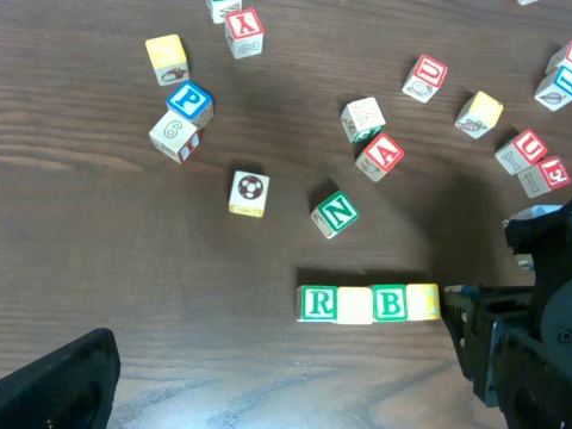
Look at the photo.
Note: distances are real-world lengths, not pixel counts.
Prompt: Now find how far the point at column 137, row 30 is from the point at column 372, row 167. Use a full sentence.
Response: The 3D distance between the point at column 372, row 167 and the point at column 137, row 30 comes to 0.269 metres.

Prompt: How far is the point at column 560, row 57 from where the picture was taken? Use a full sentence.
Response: The z-distance from the camera to the point at column 560, row 57 is 0.421 metres.

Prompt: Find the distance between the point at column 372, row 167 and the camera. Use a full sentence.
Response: The distance between the lens and the point at column 372, row 167 is 0.361 metres.

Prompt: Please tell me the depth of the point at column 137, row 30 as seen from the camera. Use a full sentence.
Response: In this image, the depth of the point at column 137, row 30 is roughly 0.388 metres.

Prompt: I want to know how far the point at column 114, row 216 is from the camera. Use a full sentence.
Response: The point at column 114, row 216 appears at a camera distance of 0.342 metres.

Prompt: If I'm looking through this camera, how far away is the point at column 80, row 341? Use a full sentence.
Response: The distance from the camera to the point at column 80, row 341 is 0.086 metres.

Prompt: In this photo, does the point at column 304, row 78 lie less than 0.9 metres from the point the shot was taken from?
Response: yes

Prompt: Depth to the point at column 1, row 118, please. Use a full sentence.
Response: Measured from the camera, the point at column 1, row 118 is 0.351 metres away.

